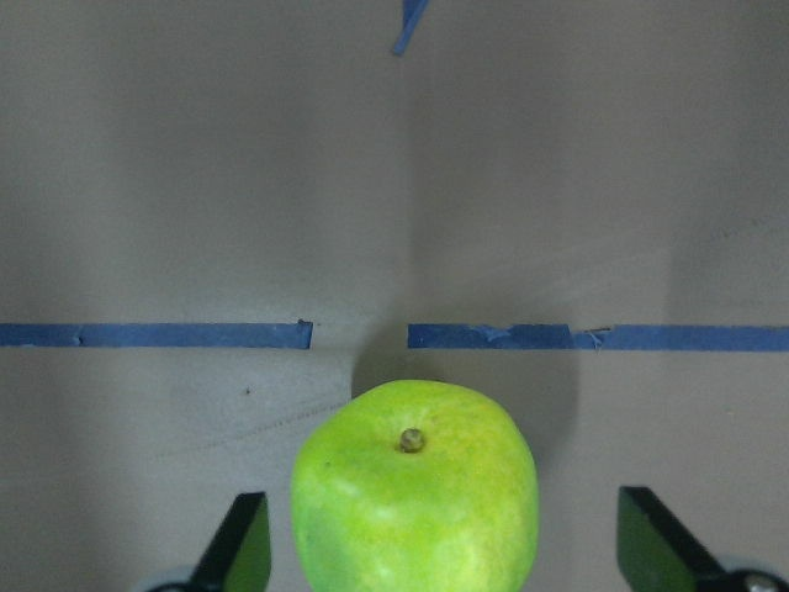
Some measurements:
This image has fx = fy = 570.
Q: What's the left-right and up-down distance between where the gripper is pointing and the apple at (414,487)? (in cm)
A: 0.7 cm left; 0.5 cm up
